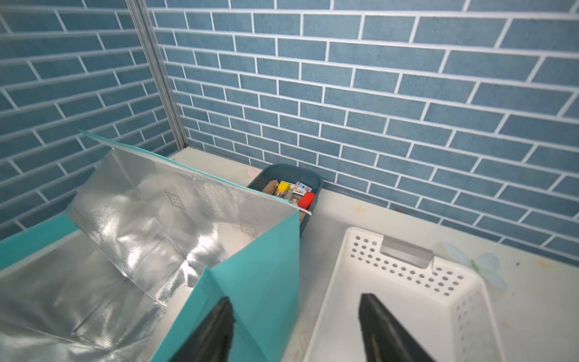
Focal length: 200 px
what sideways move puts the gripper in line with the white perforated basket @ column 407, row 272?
21.2 centimetres to the right.
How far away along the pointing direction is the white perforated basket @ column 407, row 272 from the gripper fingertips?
21.3 centimetres.
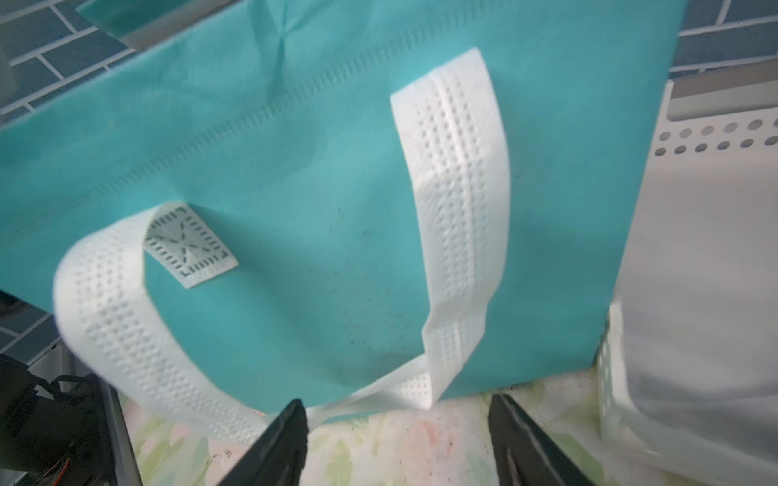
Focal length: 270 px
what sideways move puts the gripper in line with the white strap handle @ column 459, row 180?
1.6 centimetres to the right.
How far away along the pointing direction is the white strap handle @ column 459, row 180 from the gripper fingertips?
0.6 centimetres.
